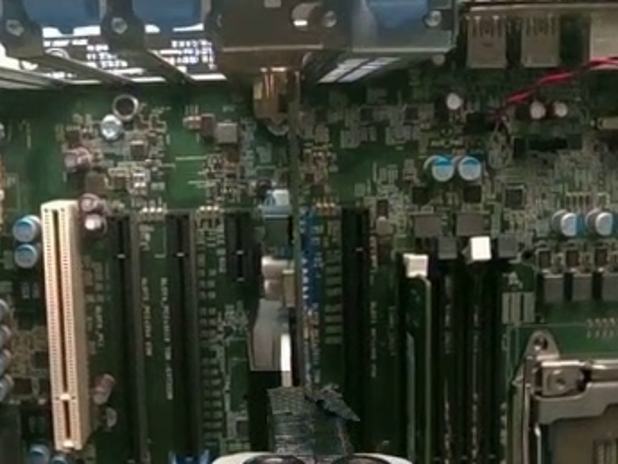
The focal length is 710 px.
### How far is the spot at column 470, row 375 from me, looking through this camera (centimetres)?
26.0 centimetres

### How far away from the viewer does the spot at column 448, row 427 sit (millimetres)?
262 millimetres

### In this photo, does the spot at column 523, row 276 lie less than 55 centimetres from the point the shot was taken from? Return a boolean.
true

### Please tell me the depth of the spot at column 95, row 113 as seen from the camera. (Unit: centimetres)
24.2 centimetres

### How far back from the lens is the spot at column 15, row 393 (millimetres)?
252 millimetres

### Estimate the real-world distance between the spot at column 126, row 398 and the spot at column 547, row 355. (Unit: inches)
6.0 inches

